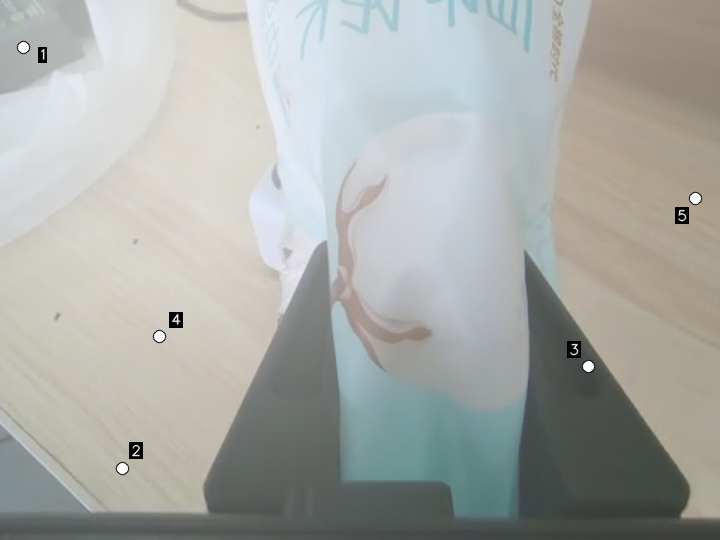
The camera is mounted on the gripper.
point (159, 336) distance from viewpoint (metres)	0.24
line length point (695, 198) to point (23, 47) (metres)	0.42
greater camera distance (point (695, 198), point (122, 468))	point (695, 198)
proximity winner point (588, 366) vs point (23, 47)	point (588, 366)
